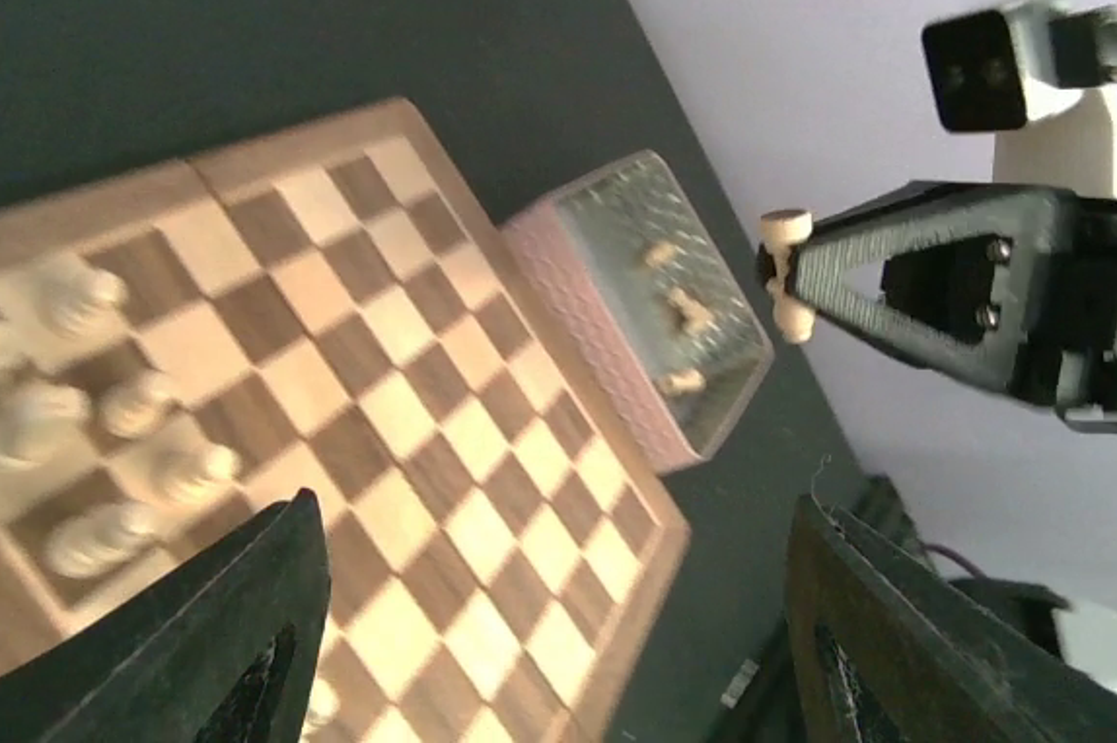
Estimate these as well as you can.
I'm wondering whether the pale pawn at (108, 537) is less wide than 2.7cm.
yes

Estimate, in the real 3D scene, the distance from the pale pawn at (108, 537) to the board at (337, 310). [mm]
126mm

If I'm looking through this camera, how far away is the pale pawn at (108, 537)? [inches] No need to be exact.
8in

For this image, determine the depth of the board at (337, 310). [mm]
312mm

